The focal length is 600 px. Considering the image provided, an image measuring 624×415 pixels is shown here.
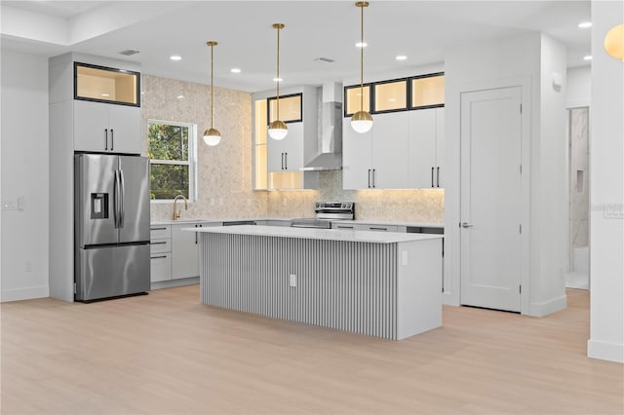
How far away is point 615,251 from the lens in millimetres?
4297

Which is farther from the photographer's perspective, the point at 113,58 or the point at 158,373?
the point at 113,58

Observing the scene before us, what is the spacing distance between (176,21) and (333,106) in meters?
3.22

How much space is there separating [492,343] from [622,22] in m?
2.60

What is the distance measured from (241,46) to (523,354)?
422cm

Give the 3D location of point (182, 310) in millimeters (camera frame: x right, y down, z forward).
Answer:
(-1363, 1085, 6293)

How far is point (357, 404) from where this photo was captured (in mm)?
3395

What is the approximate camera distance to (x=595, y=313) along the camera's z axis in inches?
174

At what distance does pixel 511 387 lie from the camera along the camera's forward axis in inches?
147

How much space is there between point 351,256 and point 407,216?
3038 millimetres

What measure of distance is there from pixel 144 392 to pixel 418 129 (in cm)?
493

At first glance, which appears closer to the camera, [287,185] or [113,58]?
[113,58]

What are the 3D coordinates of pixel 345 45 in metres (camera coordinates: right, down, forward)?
(0.36, -1.75, 6.44)

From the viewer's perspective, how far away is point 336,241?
5336 mm

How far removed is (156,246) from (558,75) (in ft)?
16.8

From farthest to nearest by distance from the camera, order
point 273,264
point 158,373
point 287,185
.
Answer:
point 287,185 > point 273,264 > point 158,373

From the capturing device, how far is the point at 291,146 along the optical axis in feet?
29.0

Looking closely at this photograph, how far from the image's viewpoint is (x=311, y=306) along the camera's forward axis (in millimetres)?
5539

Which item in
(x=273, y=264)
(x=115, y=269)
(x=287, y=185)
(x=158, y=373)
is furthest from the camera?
(x=287, y=185)

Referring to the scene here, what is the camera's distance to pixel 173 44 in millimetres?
6410

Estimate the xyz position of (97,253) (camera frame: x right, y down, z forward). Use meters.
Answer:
(-2.46, 0.53, 6.83)

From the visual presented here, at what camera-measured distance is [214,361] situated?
4297mm

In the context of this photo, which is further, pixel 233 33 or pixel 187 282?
pixel 187 282
